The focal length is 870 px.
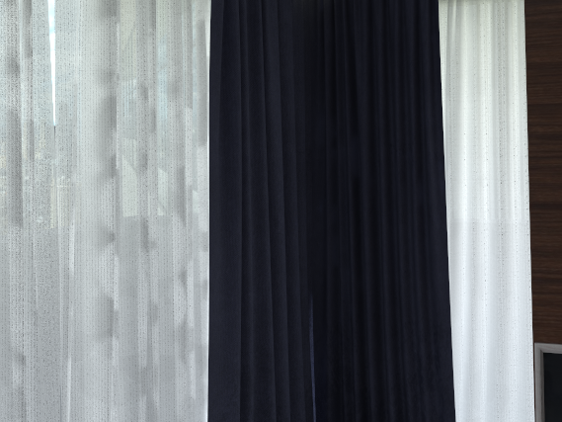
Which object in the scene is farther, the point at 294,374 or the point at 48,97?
the point at 294,374

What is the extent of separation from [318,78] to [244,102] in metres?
0.84

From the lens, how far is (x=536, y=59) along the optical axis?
255cm

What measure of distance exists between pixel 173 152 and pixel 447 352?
6.04 feet

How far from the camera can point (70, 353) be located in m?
2.47

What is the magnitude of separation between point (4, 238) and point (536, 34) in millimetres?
1597

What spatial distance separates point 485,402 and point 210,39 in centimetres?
219

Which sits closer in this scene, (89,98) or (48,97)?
(48,97)

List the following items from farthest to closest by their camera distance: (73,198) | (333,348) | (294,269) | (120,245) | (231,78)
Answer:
1. (333,348)
2. (294,269)
3. (231,78)
4. (120,245)
5. (73,198)

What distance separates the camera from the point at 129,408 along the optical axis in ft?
9.14

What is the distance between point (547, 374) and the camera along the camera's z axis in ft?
8.52

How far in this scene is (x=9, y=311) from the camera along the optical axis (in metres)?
2.19

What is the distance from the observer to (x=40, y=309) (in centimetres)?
237

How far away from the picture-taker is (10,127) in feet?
7.07

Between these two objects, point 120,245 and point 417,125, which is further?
point 417,125

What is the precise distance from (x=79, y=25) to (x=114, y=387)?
109cm

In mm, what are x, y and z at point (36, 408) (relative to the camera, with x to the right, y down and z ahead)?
(-644, 516, 2333)

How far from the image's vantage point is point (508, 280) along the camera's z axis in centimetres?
410

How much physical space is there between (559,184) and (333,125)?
185 centimetres

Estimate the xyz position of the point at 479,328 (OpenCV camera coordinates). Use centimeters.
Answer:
(93, 54, 419)

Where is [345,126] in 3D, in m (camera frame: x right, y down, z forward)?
(0.31, -0.41, 4.25)

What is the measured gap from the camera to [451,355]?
415 centimetres

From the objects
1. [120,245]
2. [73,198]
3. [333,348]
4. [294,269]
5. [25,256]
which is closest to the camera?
[25,256]
